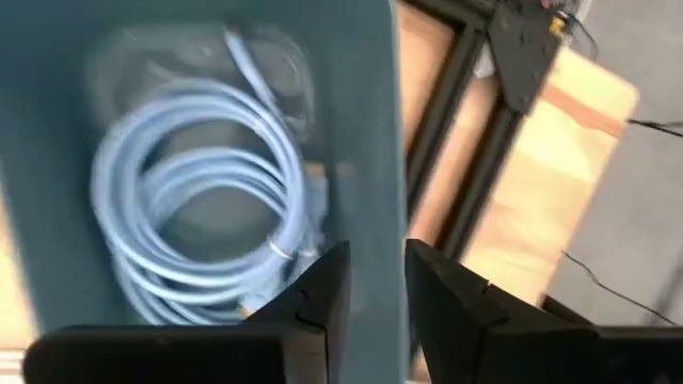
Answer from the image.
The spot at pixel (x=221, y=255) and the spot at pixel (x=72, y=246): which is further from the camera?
The spot at pixel (x=221, y=255) is the farther one.
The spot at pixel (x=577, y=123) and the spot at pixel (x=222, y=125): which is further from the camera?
The spot at pixel (x=577, y=123) is the farther one.
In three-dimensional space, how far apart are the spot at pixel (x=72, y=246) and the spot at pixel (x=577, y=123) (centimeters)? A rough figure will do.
It's about 40 cm.
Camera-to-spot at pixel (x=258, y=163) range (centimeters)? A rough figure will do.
Approximately 24 cm.
